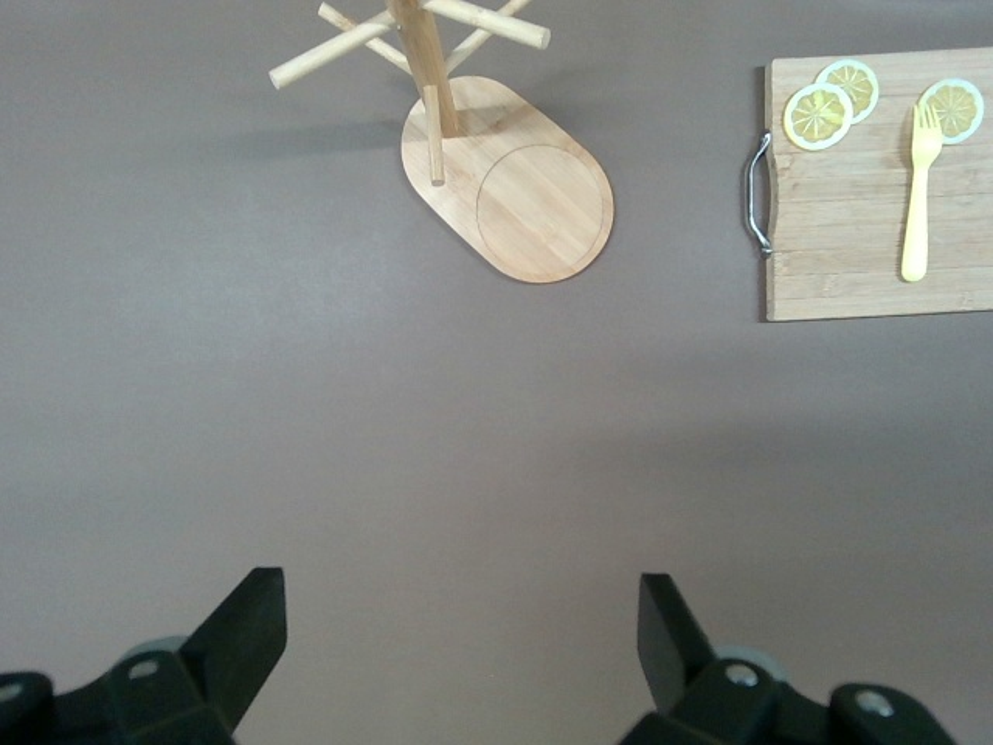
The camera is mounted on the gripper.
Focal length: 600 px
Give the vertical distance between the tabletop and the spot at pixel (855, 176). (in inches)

It's 0.7 inches up.

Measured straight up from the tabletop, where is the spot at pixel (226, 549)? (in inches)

It's 0.0 inches up.

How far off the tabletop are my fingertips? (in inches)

The tips are 16.9 inches up.

